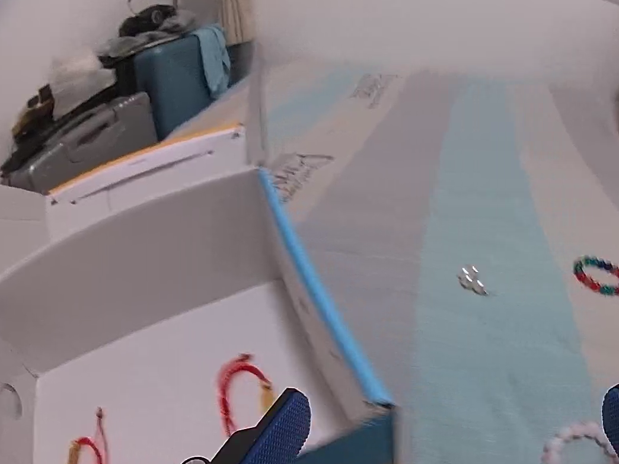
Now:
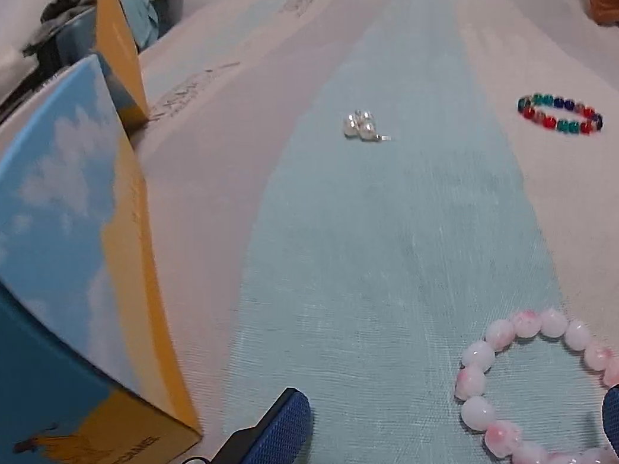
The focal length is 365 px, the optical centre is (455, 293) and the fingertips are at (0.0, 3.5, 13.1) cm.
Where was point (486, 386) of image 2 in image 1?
[559, 460]
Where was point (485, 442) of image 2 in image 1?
out of view
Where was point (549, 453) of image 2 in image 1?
out of view
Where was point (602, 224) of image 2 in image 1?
out of view
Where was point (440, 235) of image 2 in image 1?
[533, 373]
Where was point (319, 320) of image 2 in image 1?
[469, 422]
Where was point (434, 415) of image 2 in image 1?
out of view
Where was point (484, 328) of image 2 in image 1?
[557, 430]
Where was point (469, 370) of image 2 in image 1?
[550, 452]
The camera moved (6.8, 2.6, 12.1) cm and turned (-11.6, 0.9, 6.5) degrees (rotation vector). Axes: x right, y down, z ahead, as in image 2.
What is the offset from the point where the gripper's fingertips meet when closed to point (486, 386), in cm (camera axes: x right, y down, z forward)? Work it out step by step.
Same point in image 1: (559, 460)
Lens distortion: too large to triangulate
Depth ≈ 13.0 cm
Right of the camera = (x - centre x) · depth / focal length = (486 - 455) · 13.0 / 365 = 1.1 cm
Down from the camera = (y - centre y) · depth / focal length = (386 - 293) · 13.0 / 365 = 3.3 cm
Offset = (right, down, depth) - fingertips = (1.1, 3.3, 13.0) - (0.0, 3.5, 13.1) = (1.1, -0.2, -0.1) cm
Would closing now pinch that exact spot? yes
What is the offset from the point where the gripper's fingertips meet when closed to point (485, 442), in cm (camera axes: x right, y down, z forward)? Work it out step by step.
Same point in image 1: out of view, so can't triangulate
Depth ≈ 11.5 cm
Right of the camera ≈ 1.0 cm
Down from the camera ≈ 5.0 cm
Offset = (right, down, depth) - fingertips = (1.0, 5.0, 11.5) - (0.0, 3.5, 13.1) = (1.0, 1.5, -1.6) cm
Would closing now pinch that exact spot? maybe
